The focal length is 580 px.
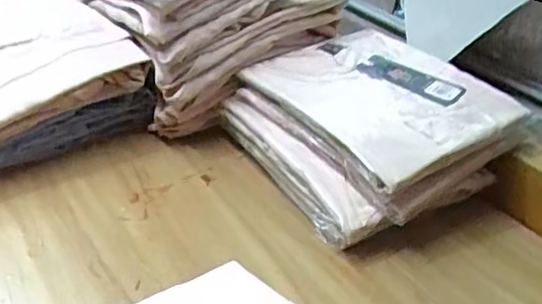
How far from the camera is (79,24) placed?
67.1 centimetres

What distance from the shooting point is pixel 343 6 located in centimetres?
76.1

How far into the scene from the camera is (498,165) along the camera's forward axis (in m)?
0.641

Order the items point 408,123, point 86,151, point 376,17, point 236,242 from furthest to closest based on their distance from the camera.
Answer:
point 376,17 > point 86,151 > point 408,123 > point 236,242

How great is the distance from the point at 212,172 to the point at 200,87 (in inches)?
3.86

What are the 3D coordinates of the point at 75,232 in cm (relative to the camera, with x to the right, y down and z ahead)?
(-18.2, 7.5, 54.5)

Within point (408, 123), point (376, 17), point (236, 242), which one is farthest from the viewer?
point (376, 17)

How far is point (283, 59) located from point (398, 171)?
0.226 meters

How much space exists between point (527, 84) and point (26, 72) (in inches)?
22.10

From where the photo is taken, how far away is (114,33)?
0.671 meters

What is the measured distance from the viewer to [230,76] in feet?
2.256

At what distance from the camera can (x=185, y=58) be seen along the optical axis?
63.0cm

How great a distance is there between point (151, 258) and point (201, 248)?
0.047 meters

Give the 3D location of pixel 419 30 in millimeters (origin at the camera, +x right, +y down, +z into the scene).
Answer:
(196, -160, 771)

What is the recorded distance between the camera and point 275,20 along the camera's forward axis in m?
0.700

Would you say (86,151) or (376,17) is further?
(376,17)

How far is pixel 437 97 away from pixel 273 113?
0.592ft

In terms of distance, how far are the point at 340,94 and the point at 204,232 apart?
8.51 inches

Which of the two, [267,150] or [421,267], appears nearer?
[421,267]

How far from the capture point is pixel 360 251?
568 mm

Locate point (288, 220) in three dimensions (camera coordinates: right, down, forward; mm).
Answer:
(18, 68, 579)

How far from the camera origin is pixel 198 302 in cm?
45.0

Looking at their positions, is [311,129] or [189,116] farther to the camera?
[189,116]
